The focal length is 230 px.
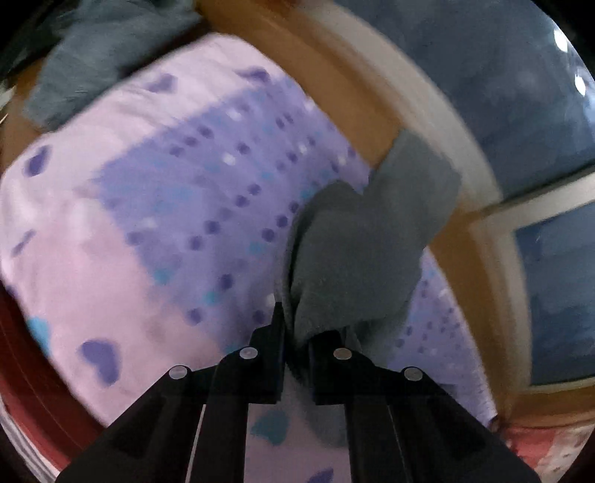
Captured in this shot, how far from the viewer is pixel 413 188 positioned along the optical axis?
212mm

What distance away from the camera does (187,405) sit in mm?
51

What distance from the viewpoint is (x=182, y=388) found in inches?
2.15

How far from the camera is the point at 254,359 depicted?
7.0 cm

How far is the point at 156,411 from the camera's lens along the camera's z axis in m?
0.04

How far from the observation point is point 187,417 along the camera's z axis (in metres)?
0.05

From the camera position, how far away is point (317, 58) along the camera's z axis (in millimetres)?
270

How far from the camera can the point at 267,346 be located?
8.0cm

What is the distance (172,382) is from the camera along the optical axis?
0.186ft
